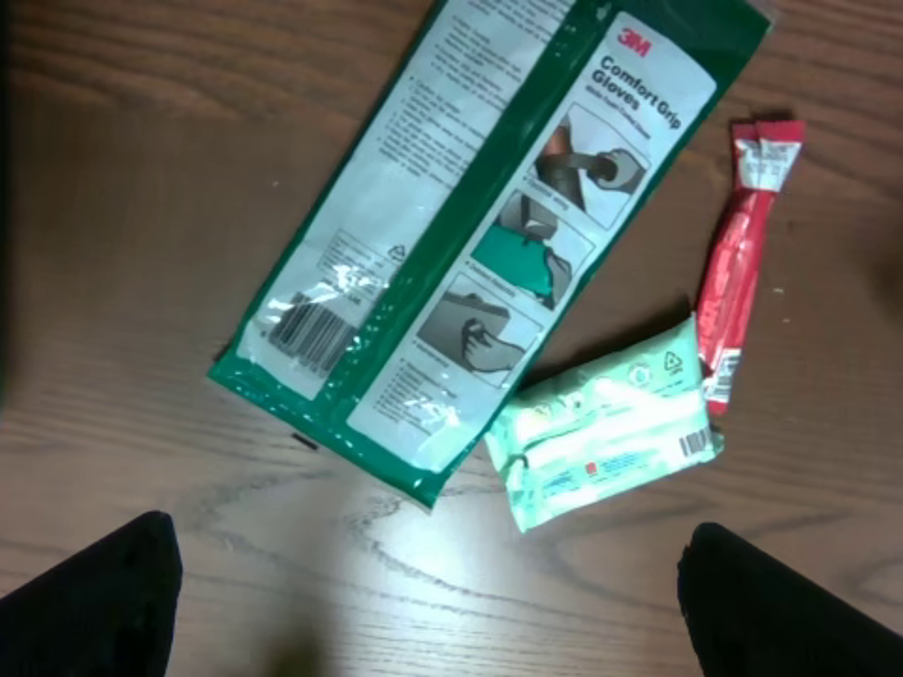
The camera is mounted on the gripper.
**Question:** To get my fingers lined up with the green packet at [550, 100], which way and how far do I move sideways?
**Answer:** The lateral move that lines the hand up with the green packet at [550, 100] is 5.3 cm to the right.

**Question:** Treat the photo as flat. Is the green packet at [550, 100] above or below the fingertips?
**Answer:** The green packet at [550, 100] appears above the fingertips in the photo.

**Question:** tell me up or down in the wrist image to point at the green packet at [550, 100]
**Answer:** In my own camera frame, to point at the green packet at [550, 100] I have to go up.

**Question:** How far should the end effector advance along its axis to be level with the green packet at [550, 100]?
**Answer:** The along-axis distance from the fingertips to the green packet at [550, 100] works out to 23.4 cm.

